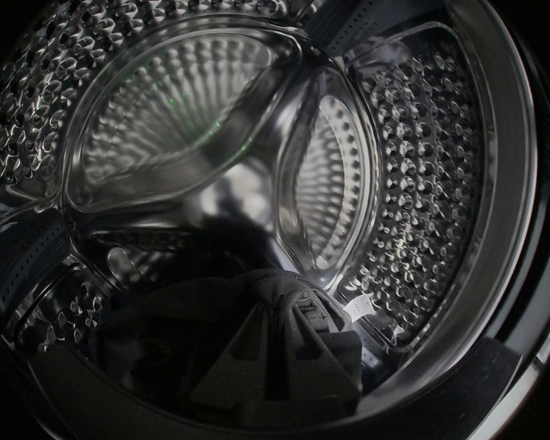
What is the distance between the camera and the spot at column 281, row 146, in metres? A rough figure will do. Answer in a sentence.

The picture puts the spot at column 281, row 146 at a depth of 0.16 m.

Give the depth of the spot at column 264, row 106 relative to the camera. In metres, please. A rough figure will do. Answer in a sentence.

The spot at column 264, row 106 is at a depth of 0.14 m.

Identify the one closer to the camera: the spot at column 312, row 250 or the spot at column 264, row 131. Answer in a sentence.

Of the spot at column 312, row 250 and the spot at column 264, row 131, the camera is closer to the spot at column 264, row 131.

